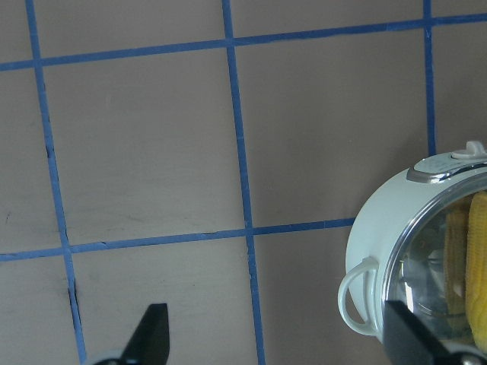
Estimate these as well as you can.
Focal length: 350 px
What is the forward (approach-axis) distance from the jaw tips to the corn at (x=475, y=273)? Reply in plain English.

The remaining forward travel before the fingers are even with the corn at (x=475, y=273) is 21.5 cm.

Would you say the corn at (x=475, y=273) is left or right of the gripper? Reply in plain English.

The lateral correction needed for the corn at (x=475, y=273) is to the right.

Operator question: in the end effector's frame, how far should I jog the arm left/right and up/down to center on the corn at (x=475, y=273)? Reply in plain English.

In the gripper frame, pointing the fingers straight at the corn at (x=475, y=273) calls for a shift of 23.8 cm right and 6.4 cm down.

